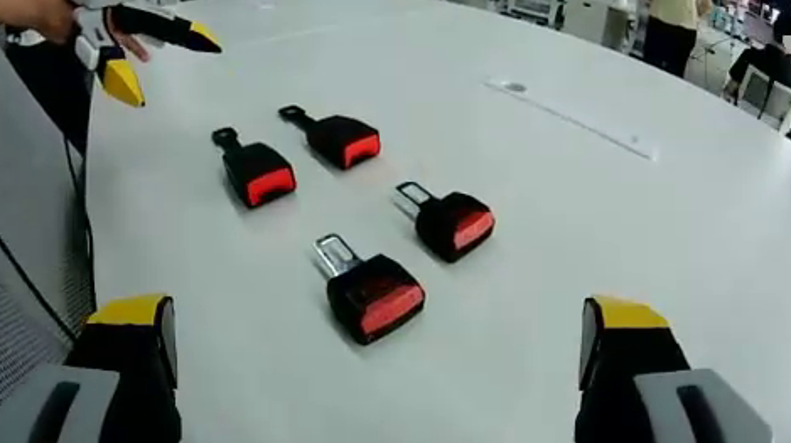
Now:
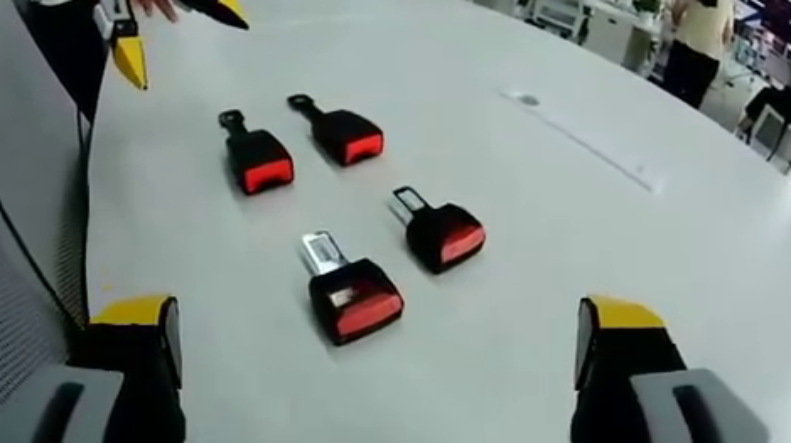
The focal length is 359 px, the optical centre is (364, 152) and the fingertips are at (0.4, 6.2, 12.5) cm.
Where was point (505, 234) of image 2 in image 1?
[512, 217]
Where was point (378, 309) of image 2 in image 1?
[400, 303]
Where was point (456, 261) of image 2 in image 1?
[469, 248]
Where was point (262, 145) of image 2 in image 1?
[259, 158]
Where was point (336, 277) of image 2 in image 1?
[352, 276]
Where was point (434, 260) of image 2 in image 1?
[447, 249]
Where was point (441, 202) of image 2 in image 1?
[445, 192]
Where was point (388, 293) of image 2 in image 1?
[408, 286]
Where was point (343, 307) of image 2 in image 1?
[364, 305]
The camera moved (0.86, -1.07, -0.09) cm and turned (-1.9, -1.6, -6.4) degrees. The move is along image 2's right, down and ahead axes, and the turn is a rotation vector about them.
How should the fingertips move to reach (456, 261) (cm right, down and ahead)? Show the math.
Same point in image 1: (469, 248)
Lens distortion: too large to triangulate
Estimated depth ~ 26.4 cm
Right of the camera ~ 7.1 cm
Down from the camera ~ 8.5 cm
From the fingertips = (right, down, depth) - fingertips = (7.1, 8.5, 26.4) - (0.4, 6.2, 12.5) = (6.7, 2.3, 13.9) cm
Would closing now pinch that exact spot? no
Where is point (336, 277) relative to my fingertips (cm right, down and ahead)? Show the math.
Same point in image 1: (352, 276)
Lens distortion: small
Without the rotation = (352, 276) rotated by (1.9, 1.6, 6.4) degrees = (349, 261)
Disparity in y = 261 - 277 = -16 px
Pixels from centre = 261 - 152 = 109 px
Depth = (focal length * move down - pixels from centre * move ahead) / disparity = (359 * (-1.07) - 109 * (-0.09)) / (-16) = (-384.13 - (-9.81)) / (-16) = -374.32 / (-16) = 23.4 cm
Right of the camera ~ -1.9 cm
Down from the camera ~ 8.5 cm
From the fingertips = (right, down, depth) - fingertips = (-1.9, 8.5, 23.4) - (0.4, 6.2, 12.5) = (-2.3, 2.3, 10.9) cm
Would closing now pinch that exact spot? no
